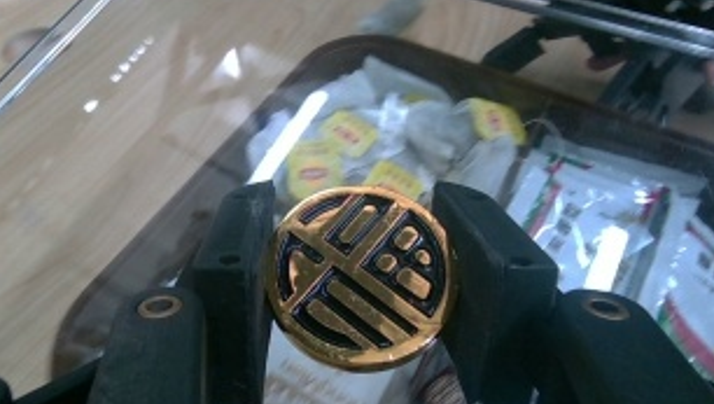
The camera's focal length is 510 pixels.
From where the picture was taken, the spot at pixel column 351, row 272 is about 3.7 inches away.
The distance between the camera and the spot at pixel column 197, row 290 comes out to 2.9 inches.
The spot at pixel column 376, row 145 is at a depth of 11.2 inches.
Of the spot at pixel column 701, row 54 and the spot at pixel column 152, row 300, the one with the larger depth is the spot at pixel column 701, row 54.
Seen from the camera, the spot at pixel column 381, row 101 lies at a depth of 12.1 inches.
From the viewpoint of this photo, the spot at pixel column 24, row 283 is 10.1 inches away.
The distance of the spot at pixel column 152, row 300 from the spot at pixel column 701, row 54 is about 11.8 inches.
